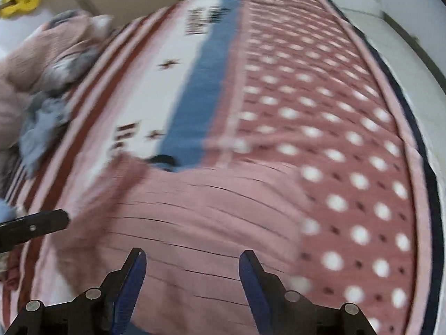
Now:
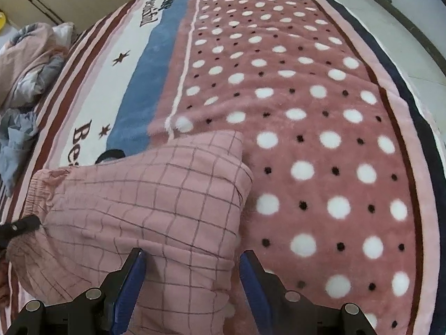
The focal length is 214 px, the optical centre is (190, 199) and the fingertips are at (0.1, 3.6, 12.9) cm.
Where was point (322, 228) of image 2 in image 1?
[347, 249]
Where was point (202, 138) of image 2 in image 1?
[266, 167]
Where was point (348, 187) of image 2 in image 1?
[368, 220]
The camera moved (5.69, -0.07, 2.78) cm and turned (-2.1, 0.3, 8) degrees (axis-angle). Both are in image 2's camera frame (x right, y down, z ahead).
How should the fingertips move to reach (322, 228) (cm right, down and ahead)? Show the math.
In image 1: (347, 249)
Lens distortion: too large to triangulate
Depth ~ 13.6 cm
Right of the camera ~ 9.9 cm
Down from the camera ~ 2.2 cm
From the fingertips = (right, down, depth) - fingertips = (9.9, 2.2, 13.6) - (0.1, 3.6, 12.9) = (9.8, -1.4, 0.7) cm
Is that point where the fingertips would close? no
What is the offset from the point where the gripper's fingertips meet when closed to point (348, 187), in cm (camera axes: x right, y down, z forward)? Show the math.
In image 1: (368, 220)
Lens distortion: too large to triangulate
Depth ~ 13.5 cm
Right of the camera ~ 12.5 cm
Down from the camera ~ -0.9 cm
From the fingertips = (right, down, depth) - fingertips = (12.5, -0.9, 13.5) - (0.1, 3.6, 12.9) = (12.4, -4.5, 0.6) cm
Is that point where the fingertips would close? no
